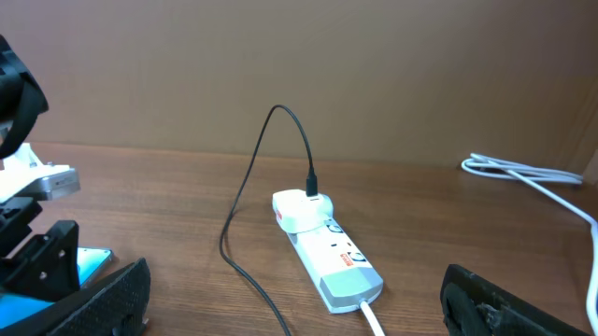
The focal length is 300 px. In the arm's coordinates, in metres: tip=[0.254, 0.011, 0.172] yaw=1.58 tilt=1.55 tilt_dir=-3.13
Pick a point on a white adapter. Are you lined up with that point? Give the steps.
White adapter: at (343, 274)
Going straight down, the gripper lands: below the picture
Error right in the picture ~ 0.056 m
Error up in the picture ~ 0.164 m
Picture right, in the arm's axes = (cos(yaw), sin(yaw)) = (cos(1.58), sin(1.58)) = (-0.009, 1.000)
Picture up, in the arm's axes = (-sin(yaw), cos(yaw)) = (-1.000, -0.009)
Move = error right * picture right + error up * picture up = 0.056 * (-0.009, 1.000) + 0.164 * (-1.000, -0.009) = (-0.165, 0.055) m
New position = tip + move = (0.254, 0.011) + (-0.165, 0.055) = (0.089, 0.066) m
Distance to move = sqrt((-0.165)**2 + 0.055**2) = 0.174 m
Lined up (within 0.02 m)? 0.174 >= 0.02, so no
